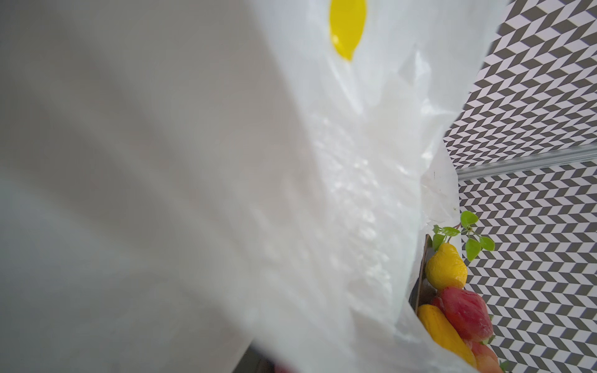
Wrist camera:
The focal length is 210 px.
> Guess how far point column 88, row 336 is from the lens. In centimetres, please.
Around 7.5 centimeters.
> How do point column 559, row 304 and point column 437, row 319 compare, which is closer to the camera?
Should be point column 437, row 319.
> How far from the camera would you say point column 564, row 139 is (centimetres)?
Looks like 56.7 centimeters.
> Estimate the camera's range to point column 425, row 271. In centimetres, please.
Depth: 31.1 centimeters.
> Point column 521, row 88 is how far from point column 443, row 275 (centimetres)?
About 46.1 centimeters apart.
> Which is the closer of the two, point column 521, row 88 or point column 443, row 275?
That's point column 443, row 275.
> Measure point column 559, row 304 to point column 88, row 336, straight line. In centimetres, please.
The distance is about 84.8 centimeters.
